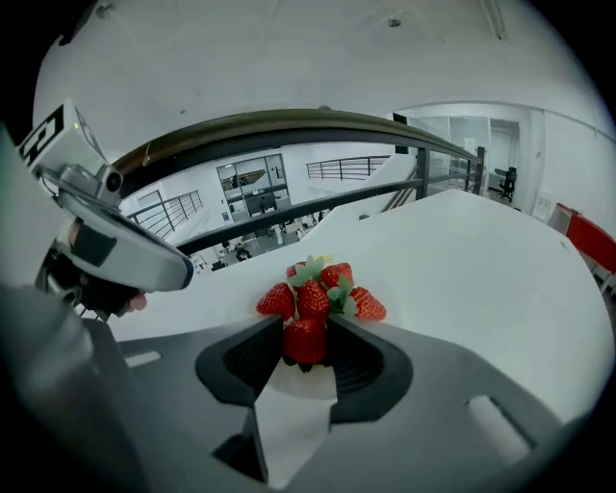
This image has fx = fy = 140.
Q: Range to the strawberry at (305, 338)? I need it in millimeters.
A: 85 millimeters.
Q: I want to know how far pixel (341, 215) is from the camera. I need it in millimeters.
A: 2350 millimeters.
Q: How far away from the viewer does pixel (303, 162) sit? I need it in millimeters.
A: 6914 millimeters.
